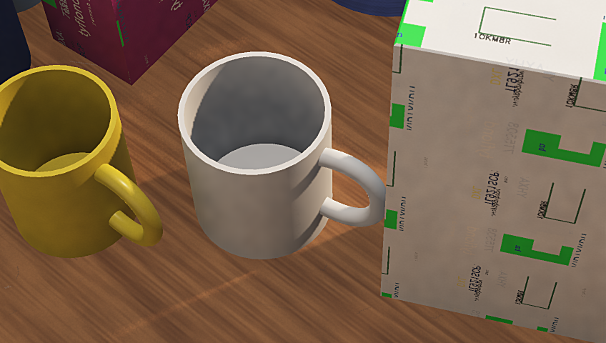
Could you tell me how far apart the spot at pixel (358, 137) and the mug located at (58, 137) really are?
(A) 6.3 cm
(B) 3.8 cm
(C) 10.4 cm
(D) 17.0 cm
D
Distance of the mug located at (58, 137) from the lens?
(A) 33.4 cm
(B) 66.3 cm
B
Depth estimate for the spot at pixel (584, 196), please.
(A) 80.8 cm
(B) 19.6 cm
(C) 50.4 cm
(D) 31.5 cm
C
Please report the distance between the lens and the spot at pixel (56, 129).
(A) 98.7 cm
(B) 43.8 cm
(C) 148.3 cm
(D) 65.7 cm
D
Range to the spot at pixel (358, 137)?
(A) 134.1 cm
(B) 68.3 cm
B
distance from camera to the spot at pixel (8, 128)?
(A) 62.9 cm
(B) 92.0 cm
A
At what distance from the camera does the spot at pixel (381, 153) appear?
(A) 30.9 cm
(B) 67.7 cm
B
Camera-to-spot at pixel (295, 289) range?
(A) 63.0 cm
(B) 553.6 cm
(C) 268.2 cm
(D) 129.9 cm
A
